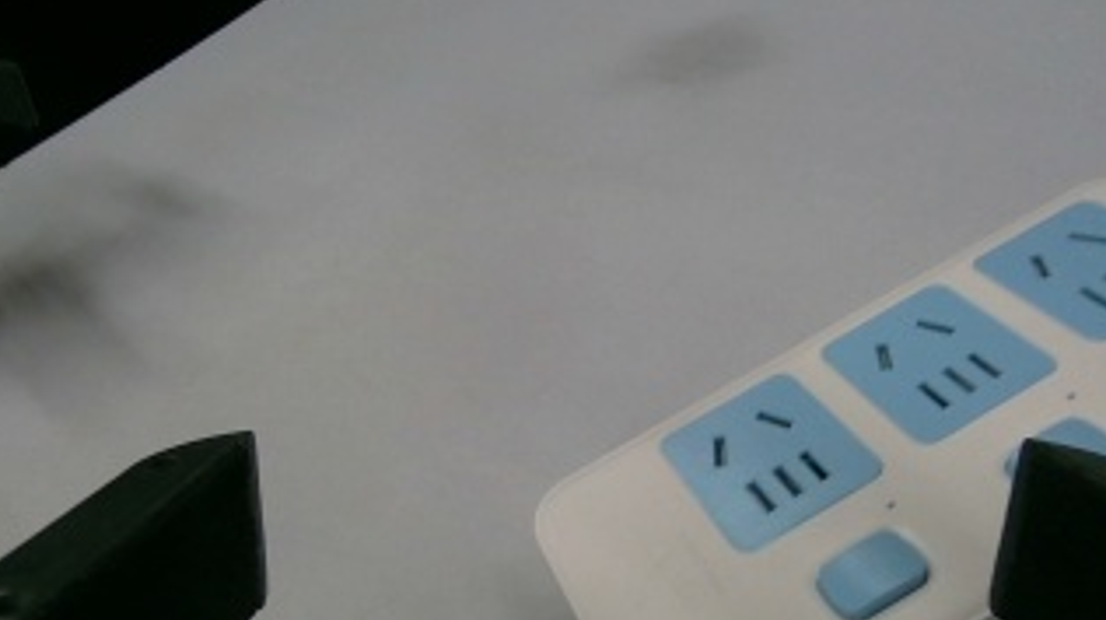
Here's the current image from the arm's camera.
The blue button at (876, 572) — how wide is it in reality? 1.1 cm
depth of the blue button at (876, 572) 13.5 cm
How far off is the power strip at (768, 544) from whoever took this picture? 14.6 cm
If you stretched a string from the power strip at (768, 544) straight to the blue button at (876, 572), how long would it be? 2.0 cm
